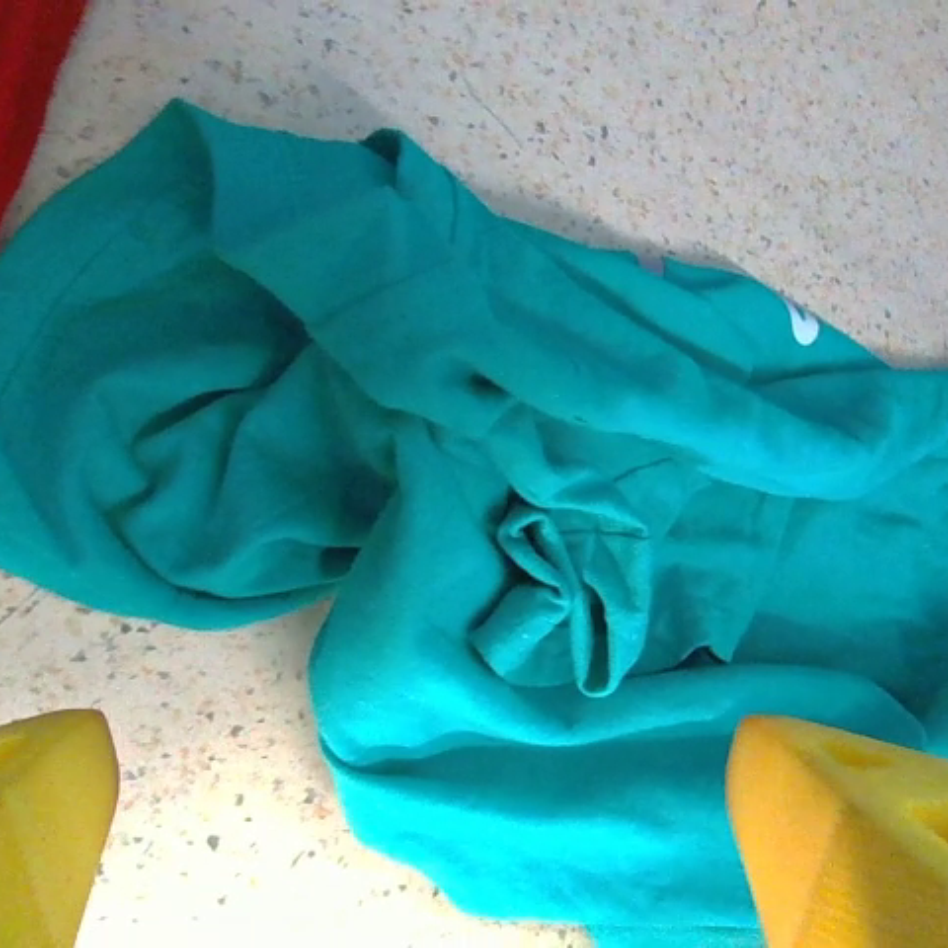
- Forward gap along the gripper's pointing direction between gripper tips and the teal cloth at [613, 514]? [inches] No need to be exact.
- That'd be 4 inches.
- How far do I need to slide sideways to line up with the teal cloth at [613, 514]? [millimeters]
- 45 millimeters to the right.
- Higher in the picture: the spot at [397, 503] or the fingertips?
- In the picture, the spot at [397, 503] appears higher than the fingertips.
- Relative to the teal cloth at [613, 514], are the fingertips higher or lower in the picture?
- The fingertips are lower in the picture.
